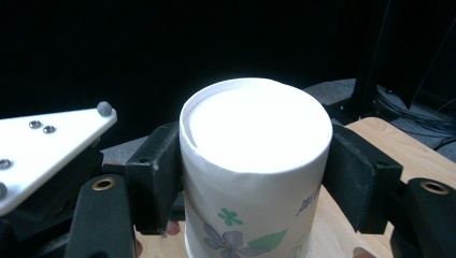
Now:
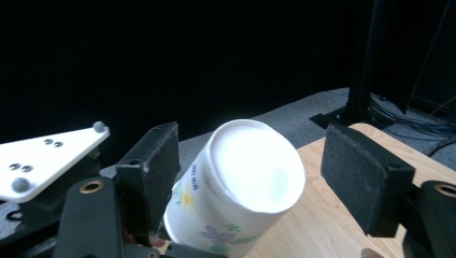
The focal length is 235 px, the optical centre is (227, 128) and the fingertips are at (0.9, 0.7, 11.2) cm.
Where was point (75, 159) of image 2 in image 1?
[74, 152]
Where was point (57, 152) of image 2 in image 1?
[48, 140]
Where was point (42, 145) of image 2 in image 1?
[26, 130]
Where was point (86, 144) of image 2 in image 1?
[88, 131]
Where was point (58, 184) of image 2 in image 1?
[50, 186]
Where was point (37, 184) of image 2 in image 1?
[18, 190]
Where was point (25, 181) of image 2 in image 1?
[1, 186]
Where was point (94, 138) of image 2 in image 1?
[98, 123]
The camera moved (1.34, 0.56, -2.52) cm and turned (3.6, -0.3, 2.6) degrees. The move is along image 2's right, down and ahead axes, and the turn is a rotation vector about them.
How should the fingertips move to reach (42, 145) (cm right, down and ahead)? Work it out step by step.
In image 1: (26, 130)
Lens distortion: small
Corrected for the turn = (26, 130) rotated by (-3.6, 0.3, -2.6) degrees = (28, 154)
Disparity in x = 28 − 42 = -14 px
Pixels from centre = 28 − 227 = -199 px
Depth = (focal length × move right − pixels from centre × move ahead) / disparity = (235 × 1.34 − (-199) × (-2.52)) / (-14) = (314.9 − 501.48) / (-14) = -186.58 / (-14) = 13.3 cm
Right of the camera = (x − centre x) × depth / focal length = (42 − 227) × 13.3 / 235 = -10.5 cm
Down from the camera = (y − centre y) × depth / focal length = (145 − 128) × 13.3 / 235 = 1.0 cm
From the fingertips = (right, down, depth) − fingertips = (-10.5, 1.0, 13.3) − (0.9, 0.7, 11.2) = (-11.4, 0.3, 2.1) cm
Between the fingers? no
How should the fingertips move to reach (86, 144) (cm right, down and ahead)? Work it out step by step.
In image 1: (88, 131)
Lens distortion: small
Corrected for the turn = (88, 131) rotated by (-3.6, 0.3, -2.6) degrees = (90, 152)
Disparity in y = 152 − 144 = 8 px, too small to triangulate
Estimated depth ≈ 14.2 cm
Right of the camera = (x − centre x) × depth / focal length = (86 − 227) × 14.2 / 235 = -8.5 cm
Down from the camera = (y − centre y) × depth / focal length = (144 − 128) × 14.2 / 235 = 1.0 cm
From the fingertips = (right, down, depth) − fingertips = (-8.5, 1.0, 14.2) − (0.9, 0.7, 11.2) = (-9.4, 0.3, 3.0) cm
Between the fingers? no
